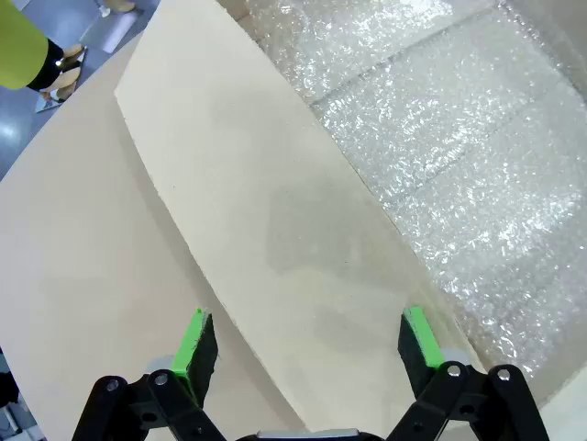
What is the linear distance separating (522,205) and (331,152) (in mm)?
179

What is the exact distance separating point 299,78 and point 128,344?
27.2cm

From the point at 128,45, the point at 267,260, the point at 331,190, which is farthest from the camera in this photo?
the point at 128,45

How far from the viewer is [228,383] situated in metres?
0.247

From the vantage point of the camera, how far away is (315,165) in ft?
0.483

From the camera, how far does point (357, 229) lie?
140mm

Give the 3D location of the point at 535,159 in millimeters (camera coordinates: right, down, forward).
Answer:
(198, -54, 217)

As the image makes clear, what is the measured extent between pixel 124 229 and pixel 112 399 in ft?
0.732

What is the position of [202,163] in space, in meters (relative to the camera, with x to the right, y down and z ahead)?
(-0.056, -0.038, 0.197)

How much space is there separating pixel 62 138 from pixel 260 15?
0.816 ft

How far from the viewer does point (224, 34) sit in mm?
165

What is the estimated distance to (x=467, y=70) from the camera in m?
0.233

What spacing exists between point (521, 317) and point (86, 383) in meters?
0.399

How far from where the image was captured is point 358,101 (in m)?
0.244

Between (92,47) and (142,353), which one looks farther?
(92,47)

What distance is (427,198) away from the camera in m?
0.229

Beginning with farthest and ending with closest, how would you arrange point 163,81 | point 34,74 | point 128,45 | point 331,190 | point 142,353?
point 34,74
point 128,45
point 142,353
point 163,81
point 331,190

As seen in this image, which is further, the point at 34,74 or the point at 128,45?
the point at 34,74

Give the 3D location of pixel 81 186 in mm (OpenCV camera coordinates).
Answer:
(-214, -39, 287)

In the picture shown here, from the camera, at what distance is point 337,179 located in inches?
5.57

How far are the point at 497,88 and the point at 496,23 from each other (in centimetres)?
7.8

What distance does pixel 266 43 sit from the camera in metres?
0.254

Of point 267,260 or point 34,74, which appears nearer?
point 267,260
